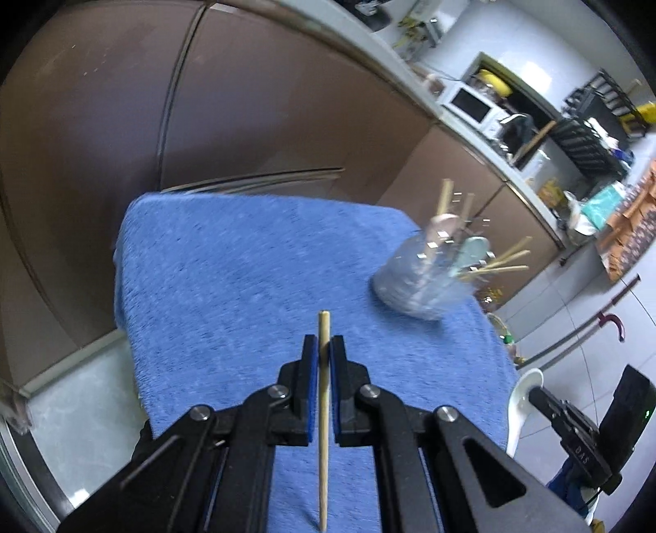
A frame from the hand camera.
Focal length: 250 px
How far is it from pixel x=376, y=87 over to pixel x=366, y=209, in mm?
roughly 339 millimetres
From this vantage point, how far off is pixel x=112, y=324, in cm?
roughly 43 centimetres
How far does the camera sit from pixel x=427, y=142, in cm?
roughly 105 centimetres
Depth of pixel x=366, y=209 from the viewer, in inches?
roughly 21 inches
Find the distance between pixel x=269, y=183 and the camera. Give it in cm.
roughly 52 centimetres
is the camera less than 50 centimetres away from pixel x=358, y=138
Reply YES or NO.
NO
